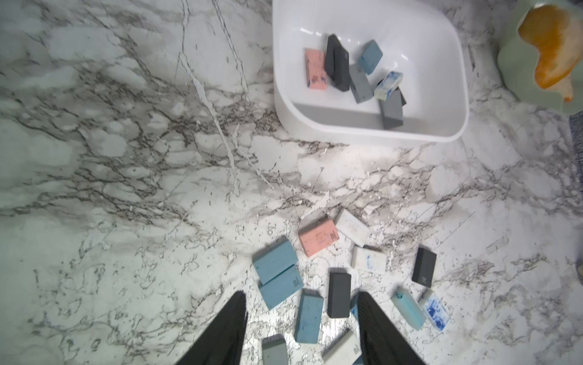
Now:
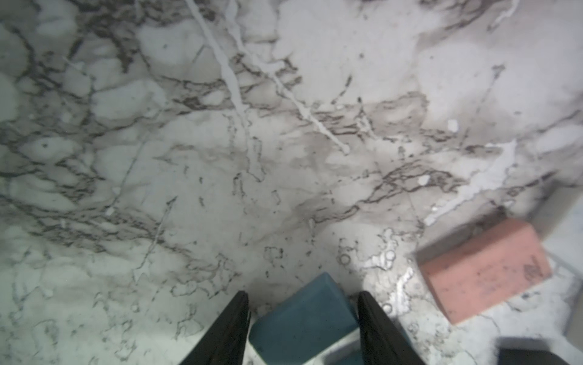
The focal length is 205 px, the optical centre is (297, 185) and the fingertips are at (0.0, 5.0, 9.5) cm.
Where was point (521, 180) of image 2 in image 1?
[331, 205]
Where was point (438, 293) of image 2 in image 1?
[303, 243]
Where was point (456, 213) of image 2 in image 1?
[311, 215]
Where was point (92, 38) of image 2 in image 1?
[173, 132]
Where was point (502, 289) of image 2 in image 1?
[324, 242]
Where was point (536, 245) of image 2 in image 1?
[333, 226]
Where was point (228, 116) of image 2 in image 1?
[228, 170]
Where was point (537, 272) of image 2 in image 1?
[334, 236]
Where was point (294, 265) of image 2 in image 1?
[248, 234]
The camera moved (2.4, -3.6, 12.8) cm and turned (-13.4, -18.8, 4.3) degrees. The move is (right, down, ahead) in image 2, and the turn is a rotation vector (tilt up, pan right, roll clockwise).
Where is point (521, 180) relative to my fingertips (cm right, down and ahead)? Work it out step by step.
Match in image 1: (331, 205)
Lens distortion: small
Corrected for the turn = (331, 205) rotated by (13.4, 18.8, -4.3) degrees = (407, 150)
Disparity in x = 407 - 521 = -114 px
Pixels from centre = 407 - 297 = 110 px
Depth = (focal length * move right - pixels from centre * move ahead) / disparity = (205 * 2.4 - 110 * 12.8) / (-114) = (492 - 1408) / (-114) = -916 / (-114) = 8.0 cm
Right of the camera = (x - centre x) * depth / focal length = (521 - 297) * 8.0 / 205 = 8.7 cm
Down from the camera = (y - centre y) * depth / focal length = (180 - 185) * 8.0 / 205 = -0.2 cm
Offset = (right, down, depth) - fingertips = (8.7, -0.2, 8.0) - (0.0, 5.0, 9.5) = (8.7, -5.2, -1.5) cm
Between the fingers? no
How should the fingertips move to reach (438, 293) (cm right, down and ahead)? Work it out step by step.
Match in image 1: (303, 243)
Lens distortion: small
Corrected for the turn = (303, 243) rotated by (13.4, 18.8, -4.3) degrees = (375, 192)
Disparity in y = 192 - 293 = -101 px
Pixels from centre = 192 - 185 = 7 px
Depth = (focal length * move down - pixels from centre * move ahead) / disparity = (205 * (-3.6) - 7 * 12.8) / (-101) = (-738 - 89.6) / (-101) = -827.6 / (-101) = 8.2 cm
Right of the camera ~ 5.6 cm
Down from the camera ~ 4.1 cm
Offset = (right, down, depth) - fingertips = (5.6, 4.1, 8.2) - (0.0, 5.0, 9.5) = (5.6, -0.9, -1.3) cm
Between the fingers? no
